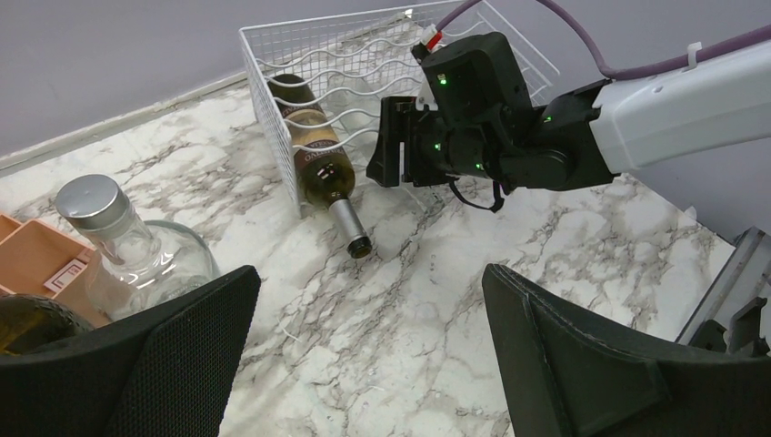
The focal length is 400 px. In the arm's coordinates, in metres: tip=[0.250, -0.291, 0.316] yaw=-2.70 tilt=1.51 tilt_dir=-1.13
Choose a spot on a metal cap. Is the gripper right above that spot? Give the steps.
Metal cap: at (92, 202)
Spot straight below the gripper: (343, 422)
Gap right in the image ≈ -0.160 m
Gap up in the image ≈ 0.073 m
Image right, in the arm's axes = (cos(yaw), sin(yaw)) = (cos(-2.70), sin(-2.70)) = (-0.904, -0.427)
Image up, in the arm's axes = (-sin(yaw), cos(yaw)) = (0.427, -0.904)
Move = gap right × image right + gap up × image up = -0.160 × (-0.904, -0.427) + 0.073 × (0.427, -0.904) = (0.176, 0.002) m
Goal = tip + move = (0.250, -0.291) + (0.176, 0.002) = (0.426, -0.289) m
Length of the move = √(0.176² + 0.002²) = 0.176 m
Lined up (within 0.02 m)? 0.176 ≥ 0.02, so no
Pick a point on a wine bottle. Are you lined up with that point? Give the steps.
Wine bottle: at (38, 322)
Spot straight below the gripper: (343, 422)
Gap right in the image ≈ -0.177 m
Gap up in the image ≈ 0.013 m
Image right, in the arm's axes = (cos(yaw), sin(yaw)) = (cos(-2.70), sin(-2.70)) = (-0.904, -0.427)
Image up, in the arm's axes = (-sin(yaw), cos(yaw)) = (0.427, -0.904)
Move = gap right × image right + gap up × image up = -0.177 × (-0.904, -0.427) + 0.013 × (0.427, -0.904) = (0.166, 0.064) m
Goal = tip + move = (0.250, -0.291) + (0.166, 0.064) = (0.416, -0.227) m
Length of the move = √(0.166² + 0.064²) = 0.178 m
Lined up (within 0.02 m)? 0.178 ≥ 0.02, so no
